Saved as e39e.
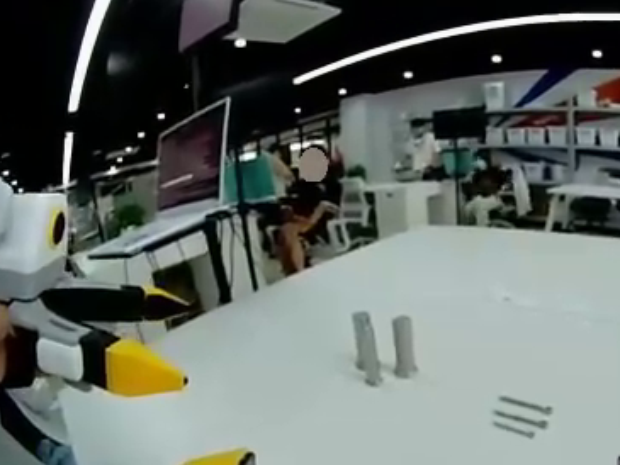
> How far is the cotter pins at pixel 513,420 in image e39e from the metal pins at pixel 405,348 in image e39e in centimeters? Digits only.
13.2
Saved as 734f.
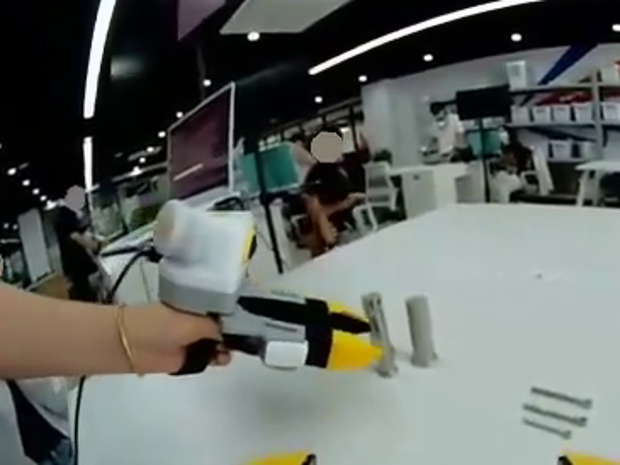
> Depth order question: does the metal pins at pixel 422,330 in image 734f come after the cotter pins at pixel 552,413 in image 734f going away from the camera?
yes
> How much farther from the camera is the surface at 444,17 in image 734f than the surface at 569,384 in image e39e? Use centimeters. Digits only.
351.6
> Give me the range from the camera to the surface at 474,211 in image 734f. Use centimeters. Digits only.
96.4
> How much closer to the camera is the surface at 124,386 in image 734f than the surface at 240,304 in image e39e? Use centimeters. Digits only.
26.8
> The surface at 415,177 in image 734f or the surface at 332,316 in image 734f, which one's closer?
surface at 332,316 in image 734f
